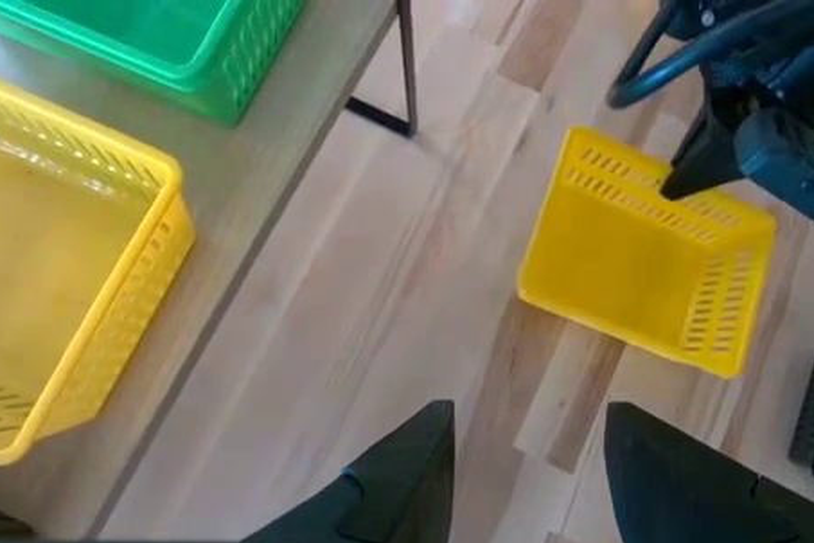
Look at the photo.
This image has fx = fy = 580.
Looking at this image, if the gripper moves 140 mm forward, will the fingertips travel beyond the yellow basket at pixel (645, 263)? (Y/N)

N

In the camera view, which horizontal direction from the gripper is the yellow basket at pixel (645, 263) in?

right

